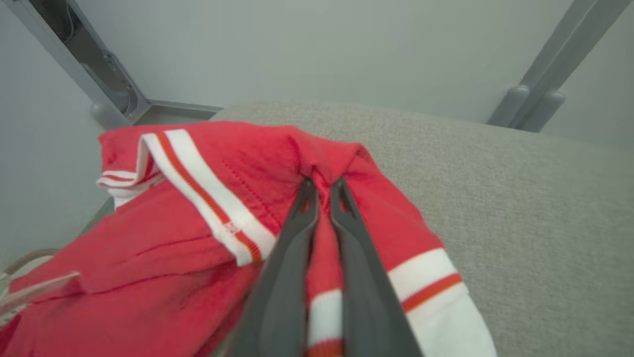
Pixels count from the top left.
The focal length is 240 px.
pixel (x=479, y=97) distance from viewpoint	48.9 cm.
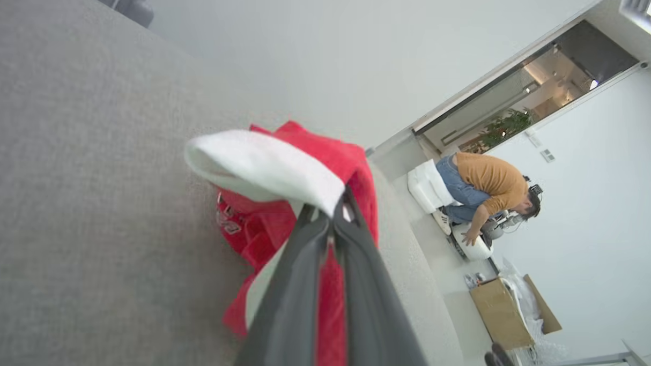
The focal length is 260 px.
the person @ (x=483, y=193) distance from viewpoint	210.4 cm.
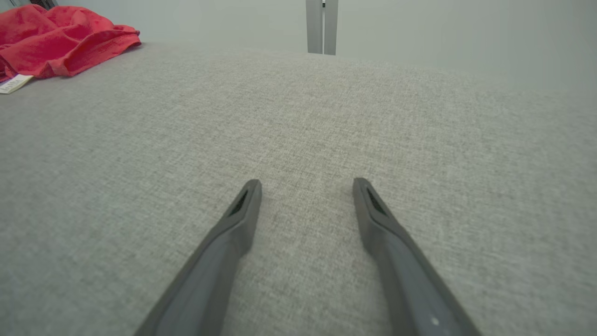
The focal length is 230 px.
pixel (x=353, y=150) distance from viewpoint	12.2 cm.
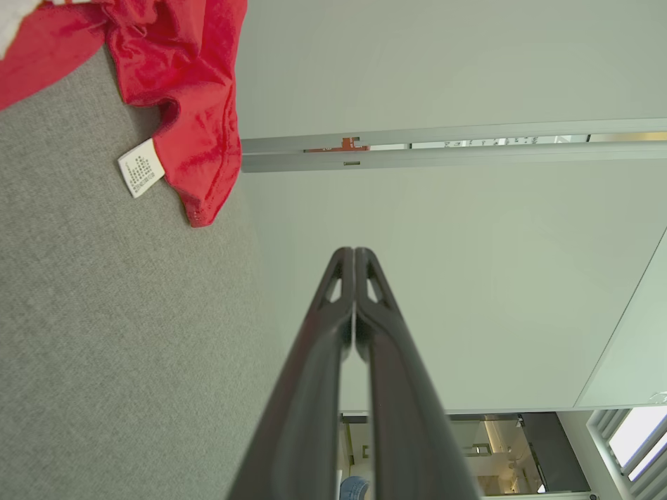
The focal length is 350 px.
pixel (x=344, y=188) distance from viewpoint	76.7 cm.
